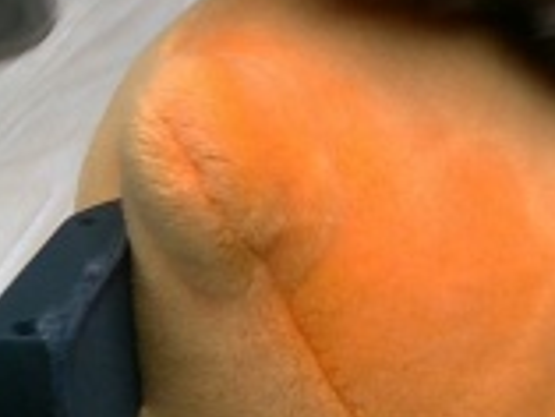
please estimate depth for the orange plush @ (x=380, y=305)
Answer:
From where the picture was taken, the orange plush @ (x=380, y=305) is about 76 millimeters away.
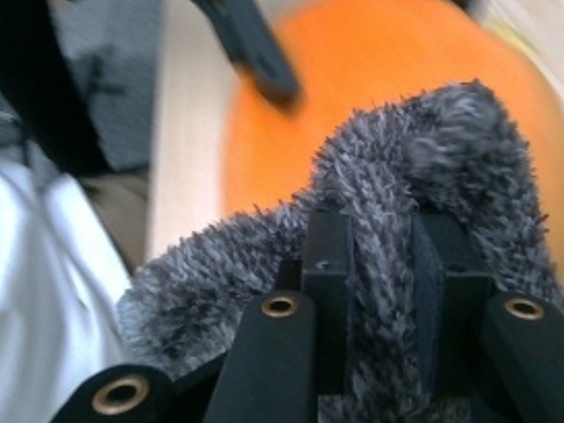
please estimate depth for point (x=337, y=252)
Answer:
From where the picture was taken, point (x=337, y=252) is about 78 millimeters away.
